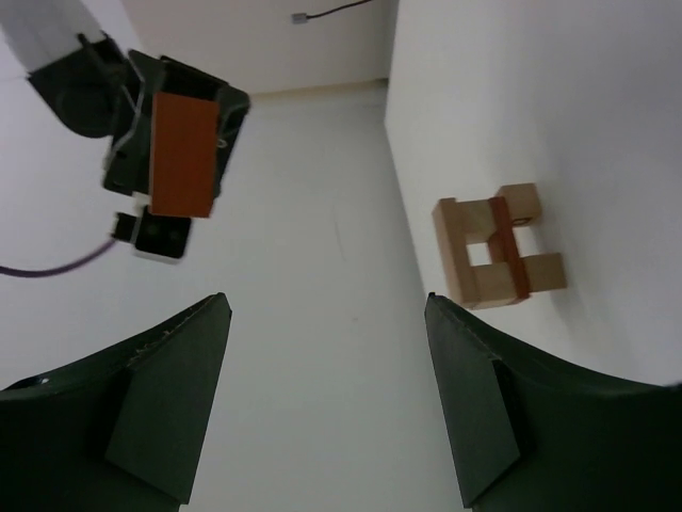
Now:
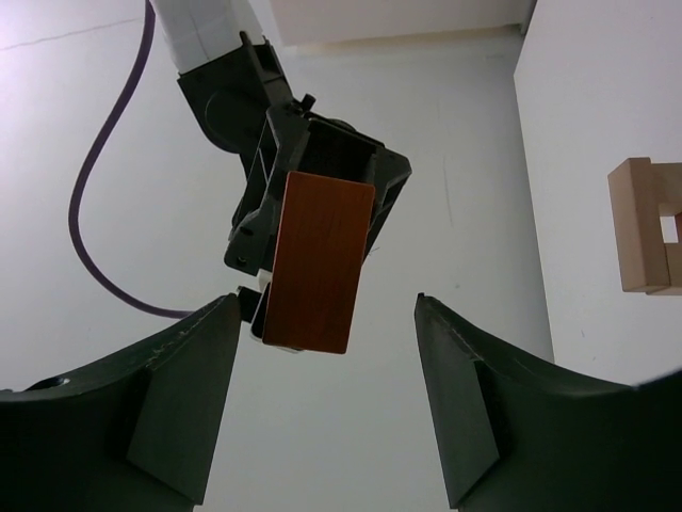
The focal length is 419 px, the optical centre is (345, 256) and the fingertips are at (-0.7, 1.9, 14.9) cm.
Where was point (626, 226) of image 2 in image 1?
[444, 254]
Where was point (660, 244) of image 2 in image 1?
[468, 267]
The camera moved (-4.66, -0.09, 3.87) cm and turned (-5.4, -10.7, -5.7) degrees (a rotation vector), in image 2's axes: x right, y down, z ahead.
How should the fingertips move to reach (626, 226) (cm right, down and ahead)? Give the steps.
In image 1: (444, 254)
Lens distortion: small
Corrected for the turn = (444, 254) rotated by (5.4, 10.7, 5.7) degrees = (534, 228)
Shift in x = 534 − 626 = -92 px
Pixels from centre = 534 − 345 = 189 px
Depth = (focal length × move right − pixels from centre × move ahead) ÷ shift = (419 × (-4.66) − 189 × 3.87) ÷ (-92) = (-1952.54 − 731.43) ÷ (-92) = -2683.97 ÷ (-92) = 29.2 cm
Right of the camera ≈ 19.9 cm
Down from the camera ≈ -2.1 cm
From the fingertips = (right, down, depth) − fingertips = (19.9, -2.1, 29.2) − (-0.7, 1.9, 14.9) = (20.6, -4.0, 14.3) cm
Would closing now pinch that exact spot? no
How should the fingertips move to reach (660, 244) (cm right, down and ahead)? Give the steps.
In image 1: (468, 267)
Lens distortion: small
Corrected for the turn = (468, 267) rotated by (5.4, 10.7, 5.7) degrees = (559, 244)
Shift in x = 559 − 660 = -101 px
Pixels from centre = 559 − 345 = 214 px
Depth = (focal length × move right − pixels from centre × move ahead) ÷ shift = (419 × (-4.66) − 214 × 3.87) ÷ (-101) = (-1952.54 − 828.18) ÷ (-101) = -2780.72 ÷ (-101) = 27.5 cm
Right of the camera ≈ 21.0 cm
Down from the camera ≈ -0.8 cm
From the fingertips = (right, down, depth) − fingertips = (21.0, -0.8, 27.5) − (-0.7, 1.9, 14.9) = (21.7, -2.7, 12.6) cm
Would closing now pinch that exact spot? no
